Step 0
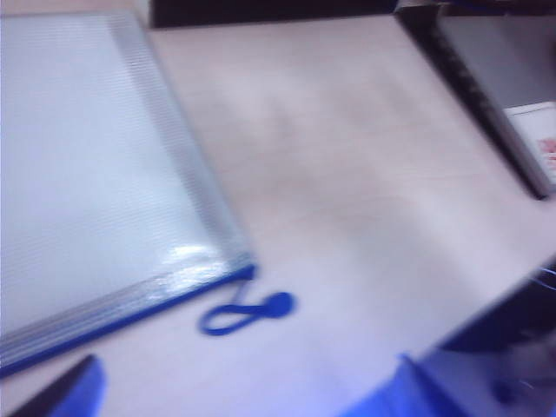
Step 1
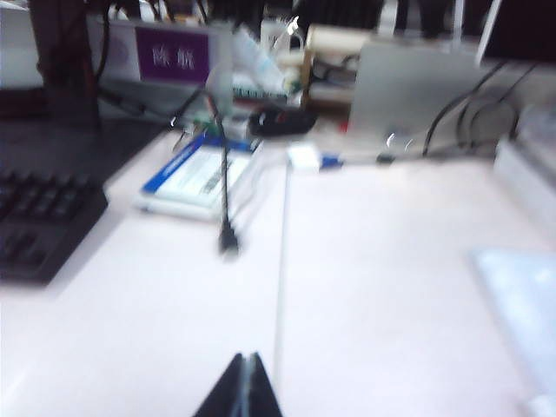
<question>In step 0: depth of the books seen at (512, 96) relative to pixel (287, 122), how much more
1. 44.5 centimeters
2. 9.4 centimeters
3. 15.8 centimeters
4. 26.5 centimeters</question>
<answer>2.</answer>
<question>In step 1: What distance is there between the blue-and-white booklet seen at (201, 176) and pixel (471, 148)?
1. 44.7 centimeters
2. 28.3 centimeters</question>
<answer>1.</answer>
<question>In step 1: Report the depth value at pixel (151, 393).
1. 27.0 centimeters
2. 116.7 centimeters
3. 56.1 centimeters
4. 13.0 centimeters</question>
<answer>1.</answer>
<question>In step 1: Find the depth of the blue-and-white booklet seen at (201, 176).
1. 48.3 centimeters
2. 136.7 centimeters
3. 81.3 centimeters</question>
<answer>1.</answer>
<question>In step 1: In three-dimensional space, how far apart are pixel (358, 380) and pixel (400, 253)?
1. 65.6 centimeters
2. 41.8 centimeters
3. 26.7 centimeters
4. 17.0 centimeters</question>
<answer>4.</answer>
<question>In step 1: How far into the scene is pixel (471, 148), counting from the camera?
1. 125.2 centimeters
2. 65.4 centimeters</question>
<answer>2.</answer>
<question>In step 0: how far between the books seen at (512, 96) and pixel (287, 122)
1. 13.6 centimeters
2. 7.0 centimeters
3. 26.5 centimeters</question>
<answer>3.</answer>
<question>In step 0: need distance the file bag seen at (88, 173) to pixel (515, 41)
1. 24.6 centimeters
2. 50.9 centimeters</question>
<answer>2.</answer>
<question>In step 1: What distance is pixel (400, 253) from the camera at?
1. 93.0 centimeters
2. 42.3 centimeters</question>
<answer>2.</answer>
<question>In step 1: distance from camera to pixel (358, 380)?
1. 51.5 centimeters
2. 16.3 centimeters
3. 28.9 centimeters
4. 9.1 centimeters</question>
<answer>3.</answer>
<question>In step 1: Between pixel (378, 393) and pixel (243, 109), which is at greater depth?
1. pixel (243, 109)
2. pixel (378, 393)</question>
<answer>1.</answer>
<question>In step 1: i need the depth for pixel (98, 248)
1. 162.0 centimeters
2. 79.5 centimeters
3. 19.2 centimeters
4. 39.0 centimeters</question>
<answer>4.</answer>
